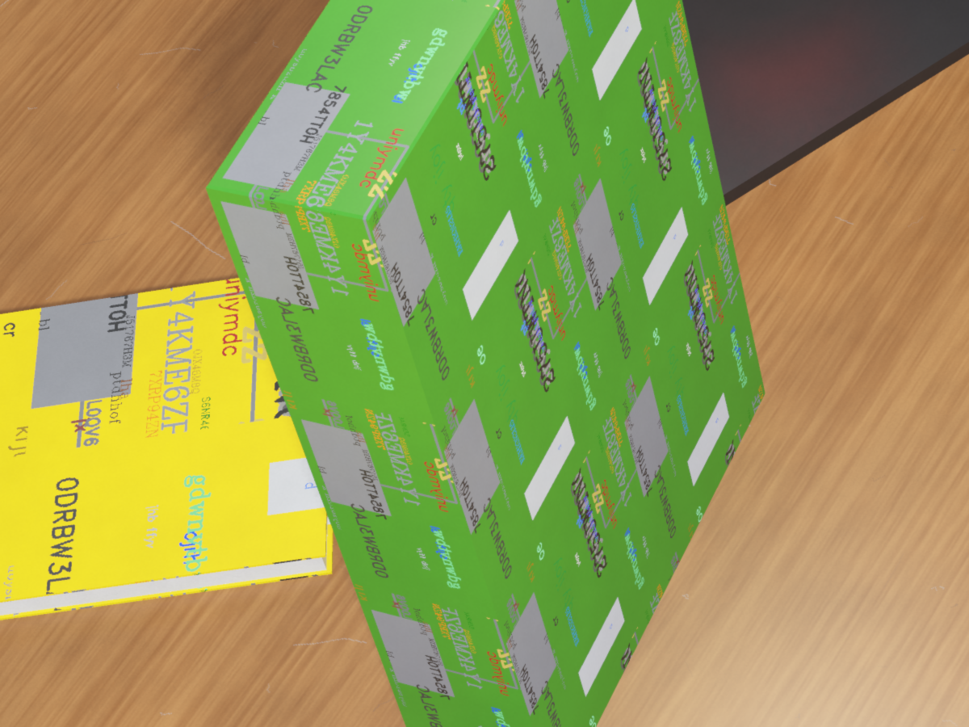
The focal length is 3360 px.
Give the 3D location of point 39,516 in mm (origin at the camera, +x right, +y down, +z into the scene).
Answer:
(-170, 58, 1280)

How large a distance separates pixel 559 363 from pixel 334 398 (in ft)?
0.306

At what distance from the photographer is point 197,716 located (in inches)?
47.83

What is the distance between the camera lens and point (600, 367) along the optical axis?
111.6 cm

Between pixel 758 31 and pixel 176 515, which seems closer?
pixel 176 515

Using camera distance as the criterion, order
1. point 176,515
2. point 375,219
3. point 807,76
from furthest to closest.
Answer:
point 807,76
point 176,515
point 375,219

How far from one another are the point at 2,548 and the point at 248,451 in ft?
0.328

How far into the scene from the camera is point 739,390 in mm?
1237

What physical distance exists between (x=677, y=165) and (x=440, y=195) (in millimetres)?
177

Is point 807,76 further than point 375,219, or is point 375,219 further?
point 807,76

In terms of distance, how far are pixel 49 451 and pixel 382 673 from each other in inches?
7.02

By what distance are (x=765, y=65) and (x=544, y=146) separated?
349 millimetres

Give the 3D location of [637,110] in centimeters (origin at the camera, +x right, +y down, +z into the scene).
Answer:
(5.0, -8.3, 110.1)

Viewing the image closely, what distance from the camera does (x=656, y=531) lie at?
1190 millimetres

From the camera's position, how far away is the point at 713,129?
1354 millimetres

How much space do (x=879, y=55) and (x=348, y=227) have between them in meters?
0.465

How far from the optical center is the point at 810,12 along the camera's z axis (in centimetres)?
138.8

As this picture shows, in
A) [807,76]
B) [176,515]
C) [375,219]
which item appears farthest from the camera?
[807,76]

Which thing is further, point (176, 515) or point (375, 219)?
point (176, 515)

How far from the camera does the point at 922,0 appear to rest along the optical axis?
137.9cm

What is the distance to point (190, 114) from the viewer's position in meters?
1.433

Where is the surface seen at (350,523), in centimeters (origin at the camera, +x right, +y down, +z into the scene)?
(-4.3, 5.1, 107.5)

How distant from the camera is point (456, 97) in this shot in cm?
98.0
